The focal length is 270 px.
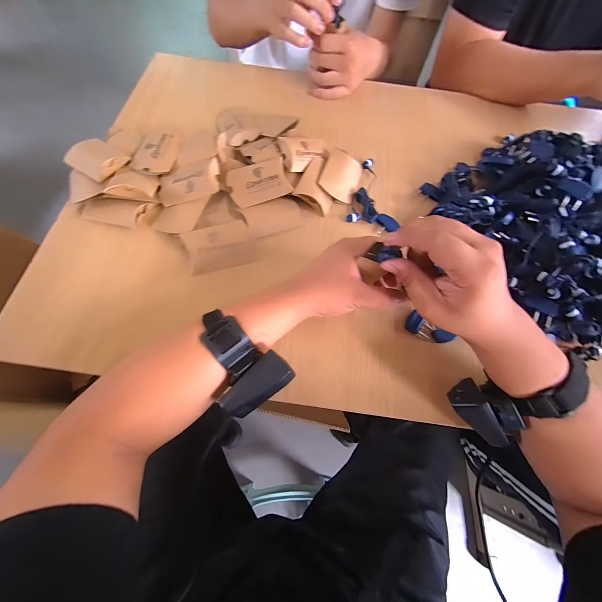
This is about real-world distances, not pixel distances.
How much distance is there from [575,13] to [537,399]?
780 mm

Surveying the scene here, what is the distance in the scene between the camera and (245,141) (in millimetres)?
423

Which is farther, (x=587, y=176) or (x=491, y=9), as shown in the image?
(x=491, y=9)

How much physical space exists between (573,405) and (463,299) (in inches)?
5.41

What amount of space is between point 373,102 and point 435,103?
0.384 ft

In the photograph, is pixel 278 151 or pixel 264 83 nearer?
pixel 278 151

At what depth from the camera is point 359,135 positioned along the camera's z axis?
0.463 m

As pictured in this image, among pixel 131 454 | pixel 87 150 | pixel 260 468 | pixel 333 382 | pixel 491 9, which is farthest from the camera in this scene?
pixel 260 468

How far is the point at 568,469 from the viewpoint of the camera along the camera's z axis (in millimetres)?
245

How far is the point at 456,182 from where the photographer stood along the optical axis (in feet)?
1.275

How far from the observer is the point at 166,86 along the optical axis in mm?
482

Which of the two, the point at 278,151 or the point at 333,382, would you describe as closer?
the point at 333,382

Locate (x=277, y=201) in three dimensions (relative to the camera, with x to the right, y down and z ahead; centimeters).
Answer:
(-3.4, -14.3, 38.0)

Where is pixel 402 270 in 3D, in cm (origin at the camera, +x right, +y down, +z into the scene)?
(9.2, -2.7, 23.9)

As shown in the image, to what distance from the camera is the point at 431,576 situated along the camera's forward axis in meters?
0.354

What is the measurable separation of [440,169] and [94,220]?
0.528m

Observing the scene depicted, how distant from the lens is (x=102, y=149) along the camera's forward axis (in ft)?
1.266

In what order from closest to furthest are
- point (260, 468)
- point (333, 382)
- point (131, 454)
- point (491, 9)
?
point (131, 454) → point (333, 382) → point (491, 9) → point (260, 468)

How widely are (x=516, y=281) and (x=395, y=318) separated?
0.148 metres

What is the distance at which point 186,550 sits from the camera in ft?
1.227

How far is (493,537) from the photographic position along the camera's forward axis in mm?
802

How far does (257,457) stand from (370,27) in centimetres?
130.0

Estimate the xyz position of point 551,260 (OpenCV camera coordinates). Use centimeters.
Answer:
(28.4, -4.6, 30.0)
